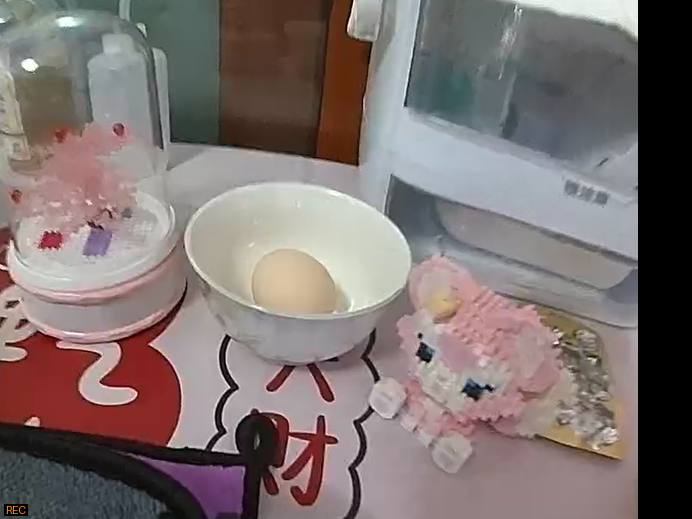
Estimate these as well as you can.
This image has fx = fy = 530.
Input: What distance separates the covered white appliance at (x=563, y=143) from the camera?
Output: The camera's distance to the covered white appliance at (x=563, y=143) comes out to 29.2cm.
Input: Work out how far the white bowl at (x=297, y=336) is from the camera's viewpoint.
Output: The camera is separated from the white bowl at (x=297, y=336) by 23.7cm.
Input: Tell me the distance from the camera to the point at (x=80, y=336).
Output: The depth of the point at (x=80, y=336) is 26.7cm.
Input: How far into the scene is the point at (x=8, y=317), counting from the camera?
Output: The distance from the camera to the point at (x=8, y=317) is 28.0cm.
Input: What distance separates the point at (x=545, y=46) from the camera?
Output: The distance from the camera to the point at (x=545, y=46) is 27.4cm.
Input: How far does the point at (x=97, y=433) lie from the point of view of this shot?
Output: The depth of the point at (x=97, y=433) is 22.7cm.
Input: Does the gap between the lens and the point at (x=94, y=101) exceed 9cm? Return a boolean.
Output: true
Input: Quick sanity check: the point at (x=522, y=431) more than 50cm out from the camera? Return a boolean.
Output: false
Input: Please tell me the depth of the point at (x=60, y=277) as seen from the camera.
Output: From the lens, the point at (x=60, y=277) is about 25.2cm away.
